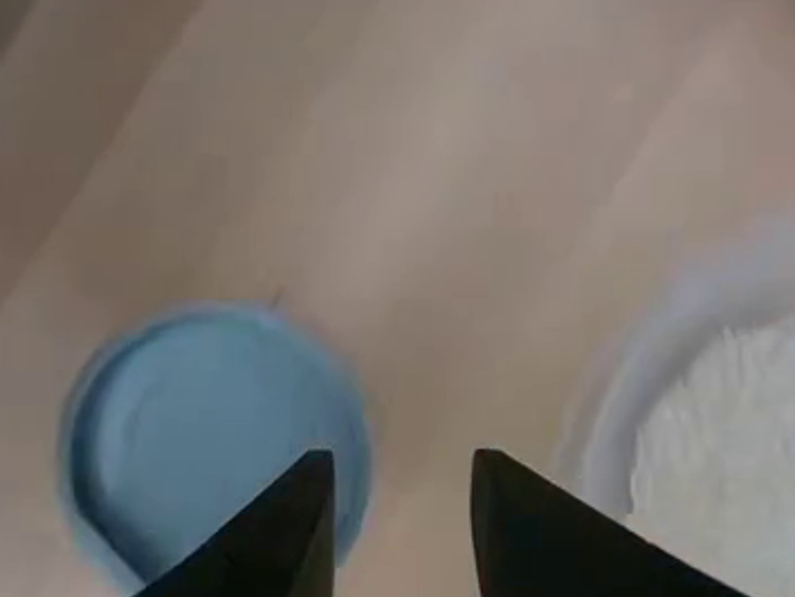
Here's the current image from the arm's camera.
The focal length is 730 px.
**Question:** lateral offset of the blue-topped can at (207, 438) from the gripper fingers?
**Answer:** 3.5 cm left.

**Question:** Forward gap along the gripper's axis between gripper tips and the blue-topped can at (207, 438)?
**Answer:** 3.5 cm.

